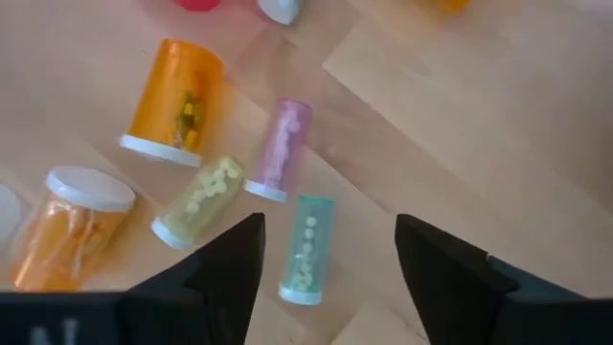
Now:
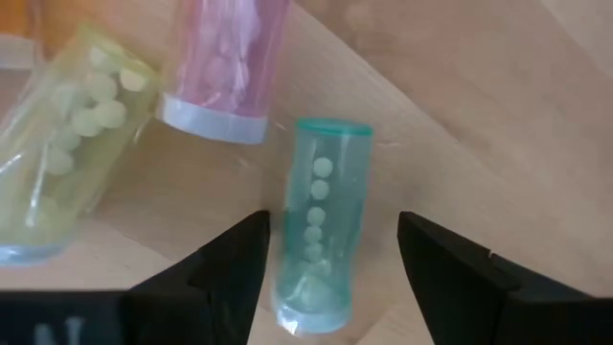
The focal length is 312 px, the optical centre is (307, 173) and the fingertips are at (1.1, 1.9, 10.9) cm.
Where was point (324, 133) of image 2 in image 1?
[312, 201]
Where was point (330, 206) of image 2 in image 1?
[314, 243]
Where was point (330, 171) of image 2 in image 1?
[315, 223]
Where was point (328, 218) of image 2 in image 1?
[313, 250]
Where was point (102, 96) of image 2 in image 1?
[218, 179]
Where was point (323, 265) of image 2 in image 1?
[308, 277]
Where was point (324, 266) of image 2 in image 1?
[308, 277]
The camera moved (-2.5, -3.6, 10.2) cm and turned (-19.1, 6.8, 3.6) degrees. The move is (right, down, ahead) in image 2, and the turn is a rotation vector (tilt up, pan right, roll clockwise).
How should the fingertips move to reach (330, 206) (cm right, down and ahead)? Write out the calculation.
Same point in image 1: (314, 243)
Lens distortion: small
Corrected for the turn = (314, 243) rotated by (19.1, -6.8, -3.6) degrees = (278, 138)
Parallax in y = 138 - 206 = -68 px
Pixels from centre = 138 - 173 = -35 px
Depth = (focal length · move down - pixels from centre · move ahead) / parallax = (312 · (-3.6) - (-35) · 10.2) / (-68) = (-1123.2 - (-357)) / (-68) = -766.2 / (-68) = 11.3 cm
Right of the camera = (x - centre x) · depth / focal length = (330 - 307) · 11.3 / 312 = 0.8 cm
Down from the camera = (y - centre y) · depth / focal length = (206 - 173) · 11.3 / 312 = 1.2 cm
From the fingertips = (right, down, depth) - fingertips = (0.8, 1.2, 11.3) - (1.1, 1.9, 10.9) = (-0.3, -0.7, 0.4) cm
Between the fingers? maybe
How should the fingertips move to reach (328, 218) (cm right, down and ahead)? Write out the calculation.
Same point in image 1: (313, 250)
Lens distortion: small
Corrected for the turn = (313, 250) rotated by (19.1, -6.8, -3.6) degrees = (277, 145)
Parallax in y = 145 - 218 = -73 px
Pixels from centre = 145 - 173 = -28 px
Depth = (focal length · move down - pixels from centre · move ahead) / parallax = (312 · (-3.6) - (-28) · 10.2) / (-73) = (-1123.2 - (-285.6)) / (-73) = -837.6 / (-73) = 11.5 cm
Right of the camera = (x - centre x) · depth / focal length = (328 - 307) · 11.5 / 312 = 0.8 cm
Down from the camera = (y - centre y) · depth / focal length = (218 - 173) · 11.5 / 312 = 1.7 cm
From the fingertips = (right, down, depth) - fingertips = (0.8, 1.7, 11.5) - (1.1, 1.9, 10.9) = (-0.3, -0.2, 0.6) cm
Between the fingers? maybe
